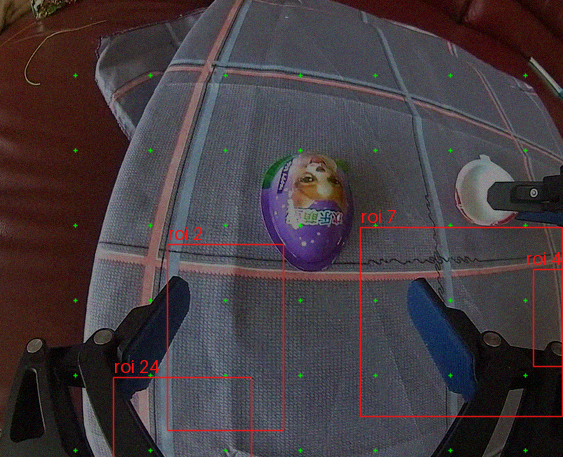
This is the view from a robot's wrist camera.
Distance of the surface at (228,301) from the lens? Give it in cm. From the viewpoint of this photo, the surface at (228,301) is 13.2 centimetres away.
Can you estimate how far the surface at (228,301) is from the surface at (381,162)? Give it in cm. The actual distance between the surface at (381,162) and the surface at (228,301) is close to 13.3 centimetres.
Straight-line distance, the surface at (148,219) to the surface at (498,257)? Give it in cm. In the real scene, the surface at (148,219) and the surface at (498,257) are separated by 24.3 centimetres, point to point.
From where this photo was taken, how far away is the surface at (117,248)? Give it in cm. The camera sees the surface at (117,248) at a depth of 13.2 centimetres.
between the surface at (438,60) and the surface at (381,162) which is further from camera Ranking the surface at (438,60) and the surface at (381,162) by depth, the farther comes out as the surface at (438,60).
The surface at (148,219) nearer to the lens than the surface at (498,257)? yep
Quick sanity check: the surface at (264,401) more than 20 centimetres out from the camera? nope
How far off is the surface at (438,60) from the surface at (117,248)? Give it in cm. A string stretched from the surface at (117,248) to the surface at (438,60) would measure 38.3 centimetres.
